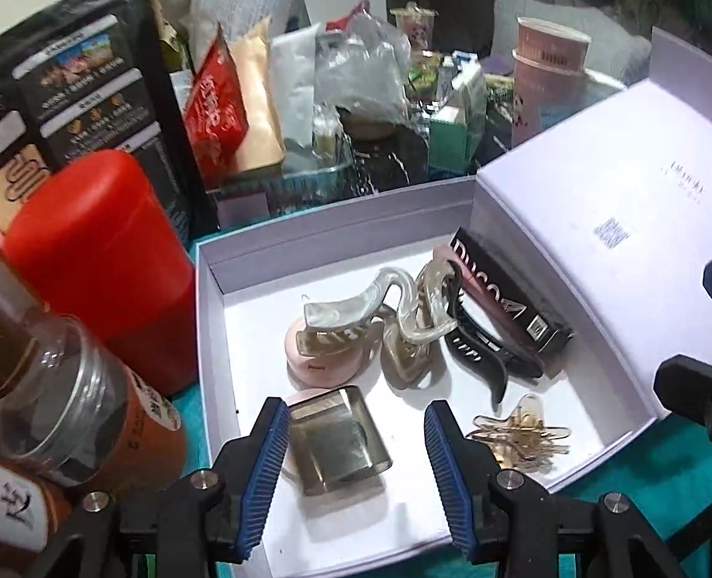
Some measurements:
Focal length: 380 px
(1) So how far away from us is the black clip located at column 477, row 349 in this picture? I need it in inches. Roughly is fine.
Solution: Approximately 9 inches.
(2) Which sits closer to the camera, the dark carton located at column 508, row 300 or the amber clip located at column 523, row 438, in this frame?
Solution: The amber clip is in front.
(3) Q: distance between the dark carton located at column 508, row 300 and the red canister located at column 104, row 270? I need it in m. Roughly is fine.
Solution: Roughly 0.24 meters in a straight line.
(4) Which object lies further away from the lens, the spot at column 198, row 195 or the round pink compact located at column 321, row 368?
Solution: The spot at column 198, row 195.
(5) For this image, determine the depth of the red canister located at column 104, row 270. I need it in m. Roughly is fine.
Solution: The camera is 0.16 meters from the red canister located at column 104, row 270.
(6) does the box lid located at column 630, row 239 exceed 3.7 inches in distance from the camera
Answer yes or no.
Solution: Yes.
